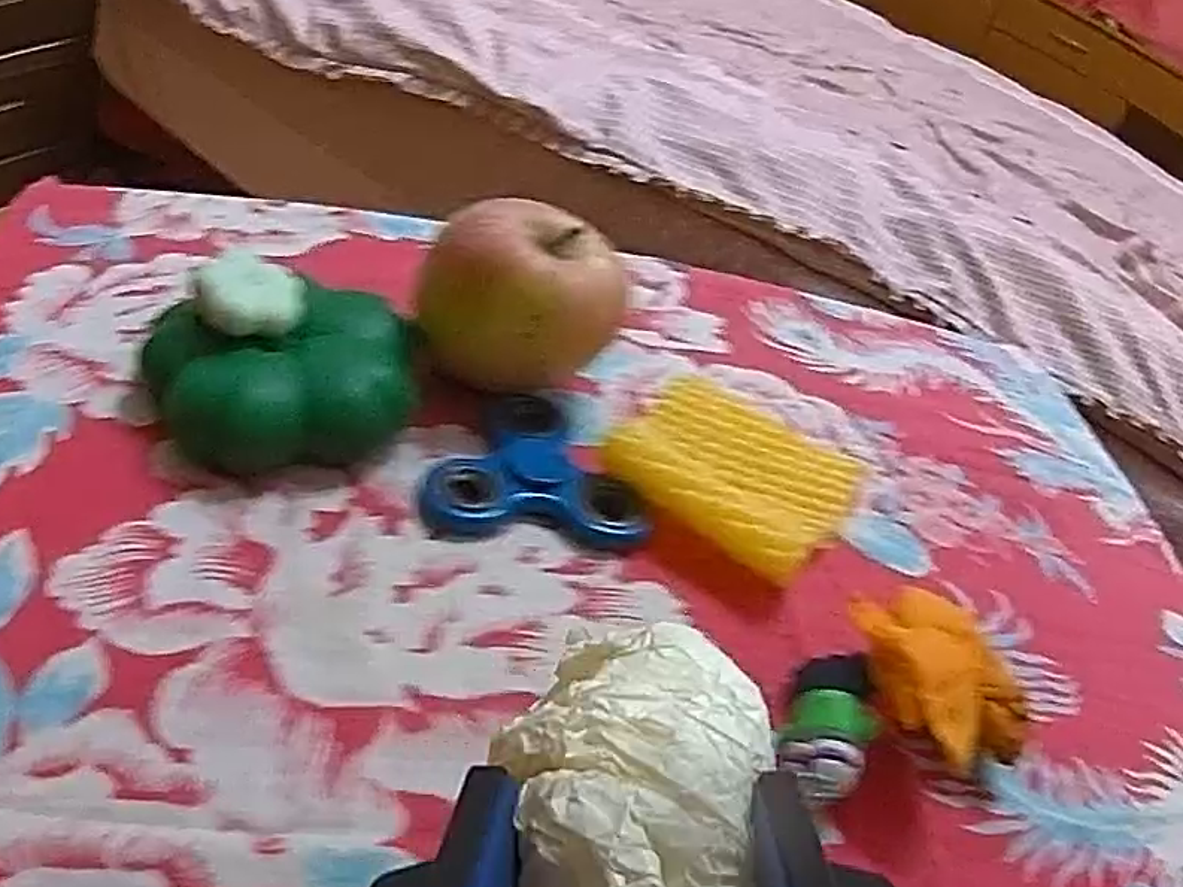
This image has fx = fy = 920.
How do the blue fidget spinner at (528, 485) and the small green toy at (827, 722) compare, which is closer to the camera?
the small green toy

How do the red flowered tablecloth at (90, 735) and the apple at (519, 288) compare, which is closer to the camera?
the red flowered tablecloth

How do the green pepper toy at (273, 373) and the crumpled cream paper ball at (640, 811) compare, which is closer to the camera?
the crumpled cream paper ball

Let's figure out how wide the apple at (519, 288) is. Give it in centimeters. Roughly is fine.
approximately 7 cm

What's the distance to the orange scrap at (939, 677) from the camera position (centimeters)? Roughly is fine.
approximately 23 cm

